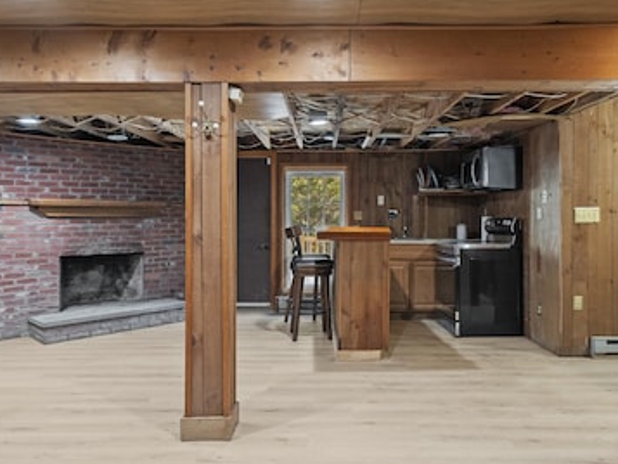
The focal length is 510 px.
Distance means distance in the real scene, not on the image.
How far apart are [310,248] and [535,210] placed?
332cm

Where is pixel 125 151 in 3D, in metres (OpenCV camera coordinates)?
(-2.14, -0.95, 6.01)

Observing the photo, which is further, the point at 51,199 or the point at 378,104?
the point at 51,199

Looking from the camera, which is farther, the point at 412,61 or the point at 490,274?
the point at 490,274

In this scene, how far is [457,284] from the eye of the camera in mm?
5076

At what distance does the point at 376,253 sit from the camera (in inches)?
164

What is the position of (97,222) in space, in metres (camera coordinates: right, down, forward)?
(-2.35, -0.11, 5.76)

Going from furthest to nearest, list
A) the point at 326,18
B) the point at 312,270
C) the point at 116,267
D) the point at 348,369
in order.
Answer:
the point at 116,267, the point at 312,270, the point at 348,369, the point at 326,18

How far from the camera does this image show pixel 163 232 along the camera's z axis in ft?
20.8

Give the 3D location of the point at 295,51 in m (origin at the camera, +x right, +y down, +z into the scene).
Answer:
(-0.07, -0.93, 2.61)

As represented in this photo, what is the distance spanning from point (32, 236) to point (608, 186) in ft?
17.9

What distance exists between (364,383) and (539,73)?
89.4 inches

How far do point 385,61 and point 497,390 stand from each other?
2.29 metres

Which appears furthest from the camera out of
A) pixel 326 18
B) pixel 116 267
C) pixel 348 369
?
pixel 116 267

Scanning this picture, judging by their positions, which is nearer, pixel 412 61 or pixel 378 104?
pixel 412 61

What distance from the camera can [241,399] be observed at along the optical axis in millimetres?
3302

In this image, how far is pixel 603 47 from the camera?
99.5 inches

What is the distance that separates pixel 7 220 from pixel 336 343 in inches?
137

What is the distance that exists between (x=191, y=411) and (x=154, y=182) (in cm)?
409

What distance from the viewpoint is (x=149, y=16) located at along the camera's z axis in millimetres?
2453

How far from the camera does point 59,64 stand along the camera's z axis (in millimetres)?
2616

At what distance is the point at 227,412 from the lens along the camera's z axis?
2.71 meters

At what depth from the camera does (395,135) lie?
5.78 m
